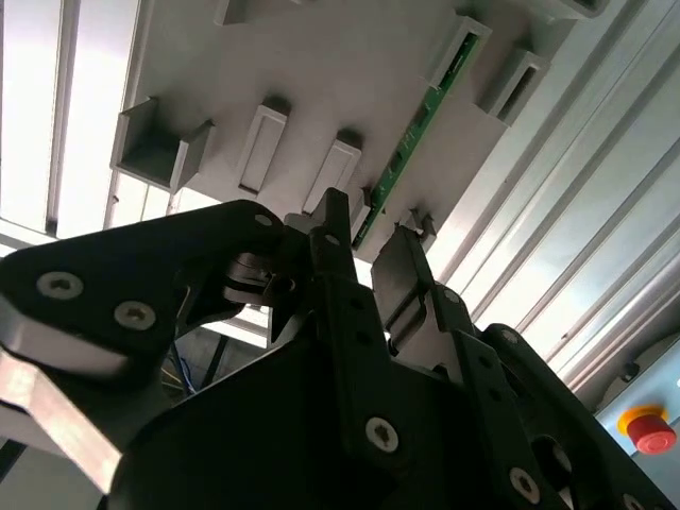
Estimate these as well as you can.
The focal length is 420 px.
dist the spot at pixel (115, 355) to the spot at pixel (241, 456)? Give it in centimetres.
They're about 2.4 cm apart.
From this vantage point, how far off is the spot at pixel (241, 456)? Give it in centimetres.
It's about 6.0 cm away.
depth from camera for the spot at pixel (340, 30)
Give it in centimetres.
The spot at pixel (340, 30) sits about 22.5 cm away.
